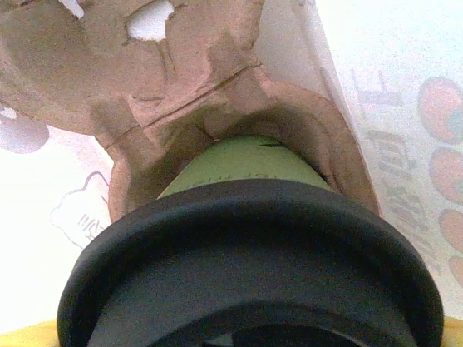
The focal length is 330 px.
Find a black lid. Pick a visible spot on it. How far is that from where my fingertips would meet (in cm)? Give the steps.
Where the fingertips would meet: at (252, 326), depth ~ 9.3 cm
Black lid: at (212, 261), depth ~ 6.1 cm
Ahead = object depth - fingertip depth = 6.1 - 9.3 = -3.2 cm
Right of the fingertips ~ -0.8 cm
Down from the fingertips ~ -2.4 cm
Distance = sqrt(ahead**2 + right**2 + down**2) = sqrt((-3.2)**2 + (-0.8)**2 + (-2.4)**2) = 4.1 cm
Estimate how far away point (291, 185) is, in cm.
6.7
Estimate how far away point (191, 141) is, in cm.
15.4
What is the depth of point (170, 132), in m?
0.15
